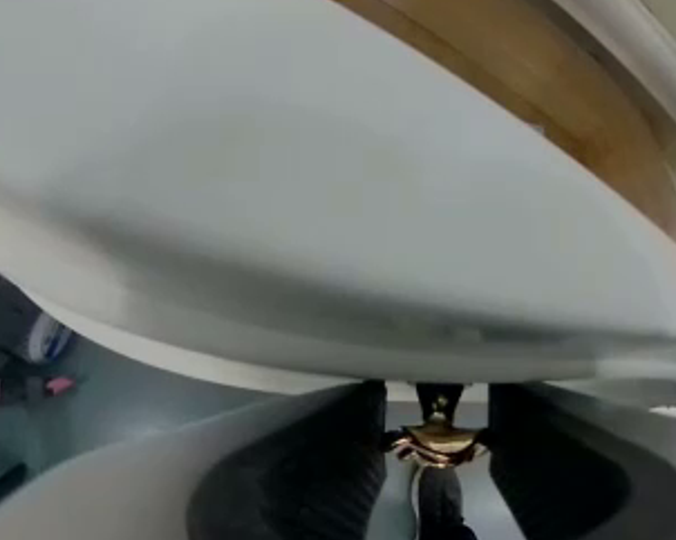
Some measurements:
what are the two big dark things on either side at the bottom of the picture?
the gripper's fingers
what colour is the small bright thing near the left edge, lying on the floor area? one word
pink
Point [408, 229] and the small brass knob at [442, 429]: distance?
6.0 centimeters
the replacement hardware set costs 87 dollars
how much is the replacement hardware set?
87 dollars
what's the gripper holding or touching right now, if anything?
it's holding a shiny gold-coloured metal knob.
